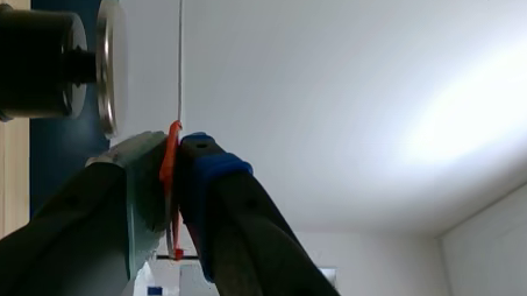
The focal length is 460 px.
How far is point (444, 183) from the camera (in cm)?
204.0
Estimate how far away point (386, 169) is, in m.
1.939
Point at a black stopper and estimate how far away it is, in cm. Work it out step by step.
Pixel: (36, 63)
Endpoints: (38, 12), (38, 117)
Size in pixels = 117 - 12 = 105 px
Real size ≈ 3.5 cm
Depth = focal length · real size / size in pixels = 460 · 3.5 / 105 = 15.3 cm
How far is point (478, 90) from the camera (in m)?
1.463
